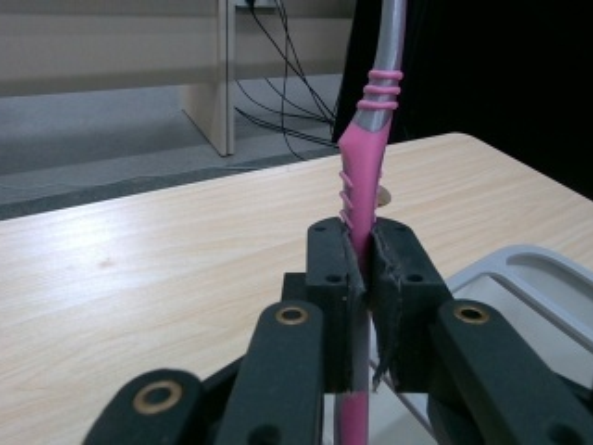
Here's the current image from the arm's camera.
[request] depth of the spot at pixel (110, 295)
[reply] Close to 0.285 m.
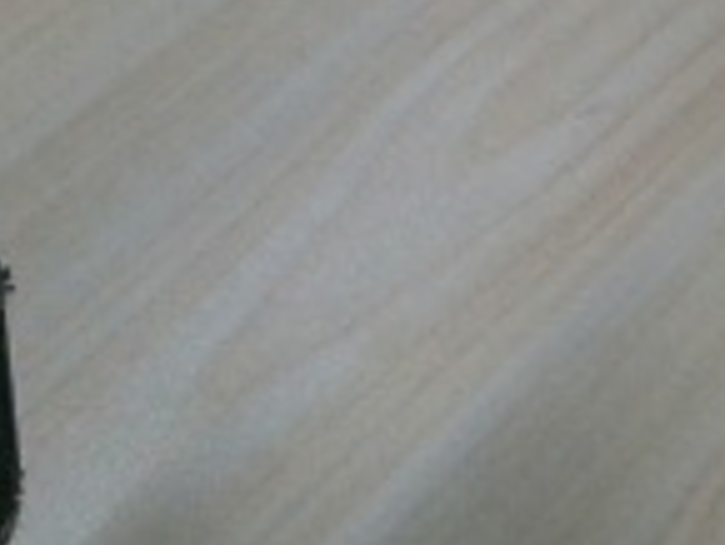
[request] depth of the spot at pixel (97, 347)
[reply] Close to 0.133 m.
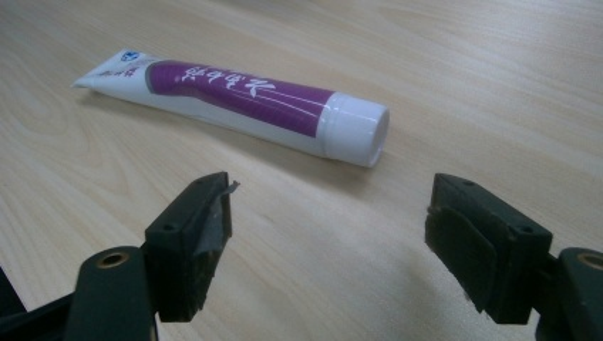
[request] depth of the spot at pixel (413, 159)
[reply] Close to 0.149 m.
